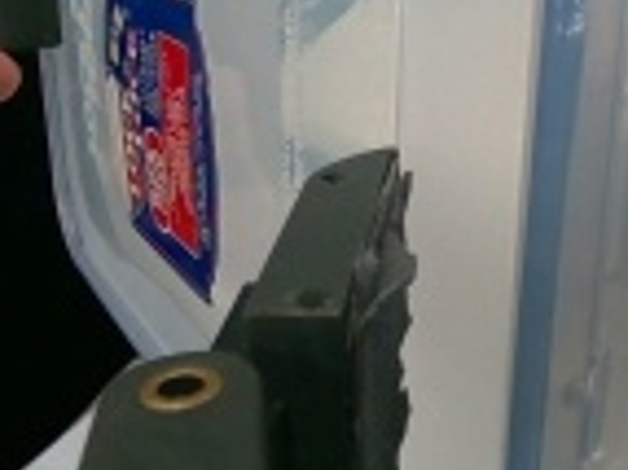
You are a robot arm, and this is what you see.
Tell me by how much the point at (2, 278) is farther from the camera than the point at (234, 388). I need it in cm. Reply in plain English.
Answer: Around 129.5 centimeters deeper.
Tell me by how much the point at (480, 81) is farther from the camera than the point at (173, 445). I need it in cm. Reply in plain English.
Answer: Around 2.7 centimeters deeper.
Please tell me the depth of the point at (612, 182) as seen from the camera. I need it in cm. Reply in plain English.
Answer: Depth: 8.2 centimeters.
